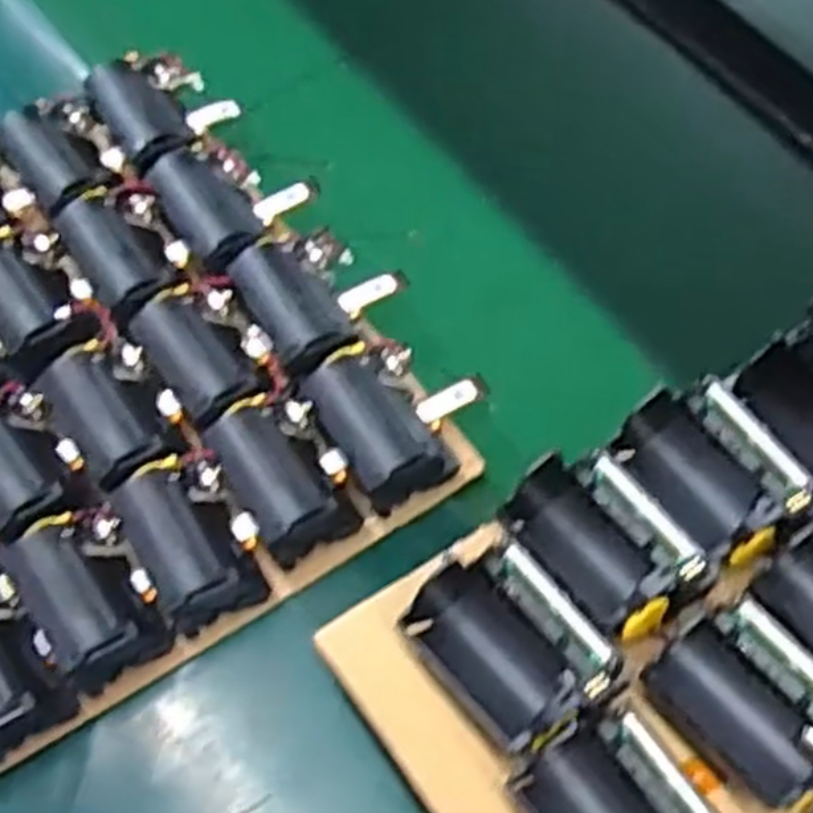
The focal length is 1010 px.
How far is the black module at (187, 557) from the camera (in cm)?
44.4
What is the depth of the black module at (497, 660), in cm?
36.8
